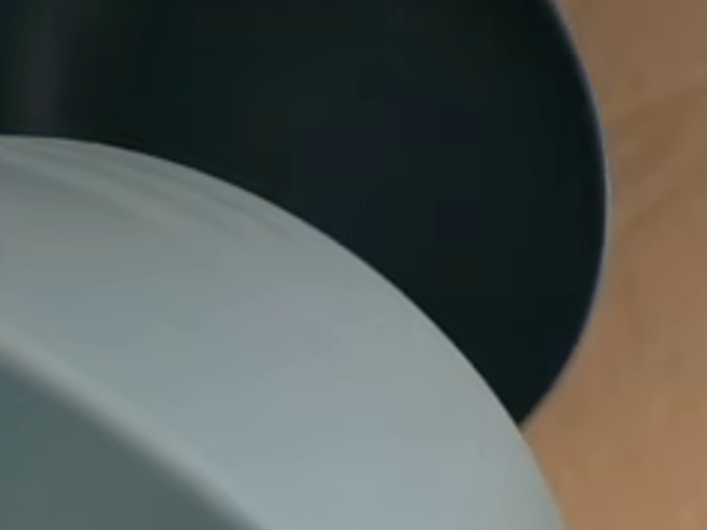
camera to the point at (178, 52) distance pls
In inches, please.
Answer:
11.6 inches
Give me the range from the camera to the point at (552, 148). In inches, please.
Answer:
9.7 inches
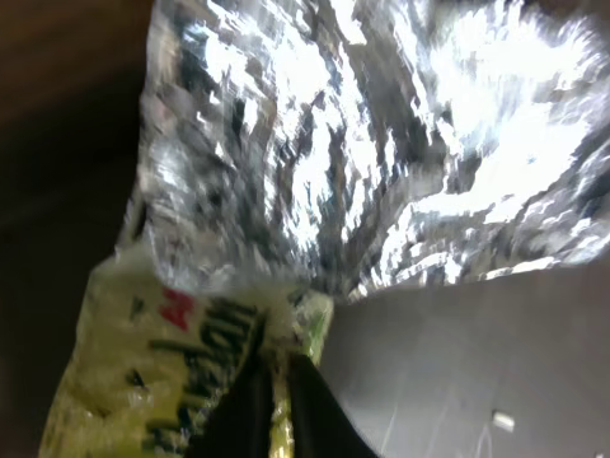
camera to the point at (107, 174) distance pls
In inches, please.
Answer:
3.6 inches
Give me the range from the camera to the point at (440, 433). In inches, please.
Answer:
4.3 inches
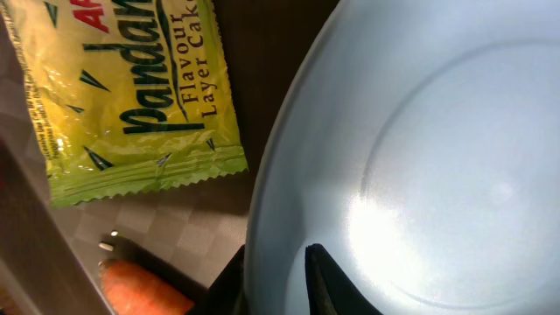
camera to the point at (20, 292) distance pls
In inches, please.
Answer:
4.5 inches
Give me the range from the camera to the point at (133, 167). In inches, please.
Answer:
3.4 inches
